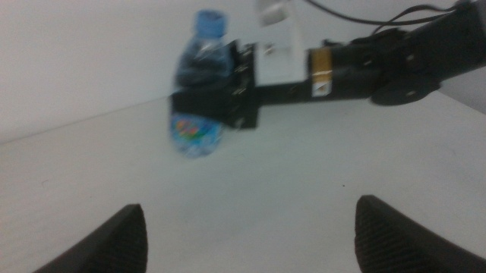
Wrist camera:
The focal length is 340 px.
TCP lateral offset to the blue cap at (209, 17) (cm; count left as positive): 3
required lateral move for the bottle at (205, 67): left
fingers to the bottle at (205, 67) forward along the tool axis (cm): 24
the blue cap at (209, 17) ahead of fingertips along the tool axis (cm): 25
